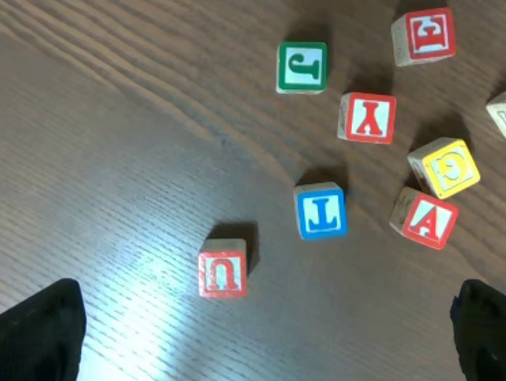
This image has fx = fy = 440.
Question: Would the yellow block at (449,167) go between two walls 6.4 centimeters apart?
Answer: Yes

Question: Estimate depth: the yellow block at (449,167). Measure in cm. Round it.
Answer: Estimated at 28 centimeters.

